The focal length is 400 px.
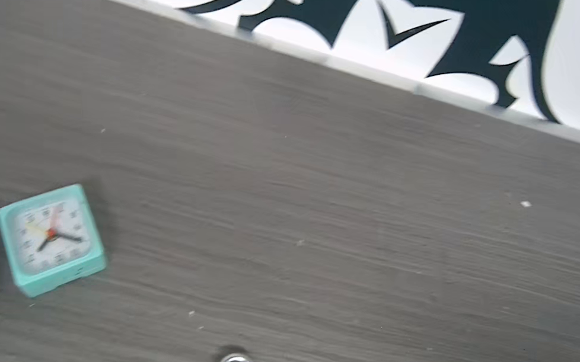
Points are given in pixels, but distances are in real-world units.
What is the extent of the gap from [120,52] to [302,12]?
213mm

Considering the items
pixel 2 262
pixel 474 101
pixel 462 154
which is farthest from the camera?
pixel 474 101

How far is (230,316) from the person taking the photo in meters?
0.308

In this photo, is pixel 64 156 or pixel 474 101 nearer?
pixel 64 156

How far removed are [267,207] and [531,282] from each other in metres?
0.266

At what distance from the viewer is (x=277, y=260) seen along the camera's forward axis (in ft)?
1.132

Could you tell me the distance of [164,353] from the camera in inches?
10.96

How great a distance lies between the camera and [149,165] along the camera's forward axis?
34.9cm

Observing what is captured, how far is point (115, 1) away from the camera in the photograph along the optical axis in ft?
1.490

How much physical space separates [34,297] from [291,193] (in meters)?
0.233

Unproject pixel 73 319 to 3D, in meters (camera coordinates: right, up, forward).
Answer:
(-0.160, -0.096, 0.268)

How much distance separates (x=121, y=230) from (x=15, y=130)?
13.1 centimetres

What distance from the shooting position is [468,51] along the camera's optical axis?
1.685 feet

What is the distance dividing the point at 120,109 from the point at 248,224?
0.532 feet

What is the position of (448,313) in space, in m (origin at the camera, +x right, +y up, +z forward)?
(0.138, -0.112, 0.374)

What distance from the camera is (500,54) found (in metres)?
0.516

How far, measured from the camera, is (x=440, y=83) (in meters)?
0.550

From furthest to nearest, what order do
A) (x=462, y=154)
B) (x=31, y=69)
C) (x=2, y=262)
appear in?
(x=462, y=154)
(x=31, y=69)
(x=2, y=262)

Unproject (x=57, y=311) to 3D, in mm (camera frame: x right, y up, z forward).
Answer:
(-172, -90, 266)

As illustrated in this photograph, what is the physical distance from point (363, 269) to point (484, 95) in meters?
0.315

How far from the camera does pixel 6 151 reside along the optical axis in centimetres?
31.1

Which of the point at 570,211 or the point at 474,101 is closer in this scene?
the point at 570,211

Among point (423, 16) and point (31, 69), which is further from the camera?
point (423, 16)
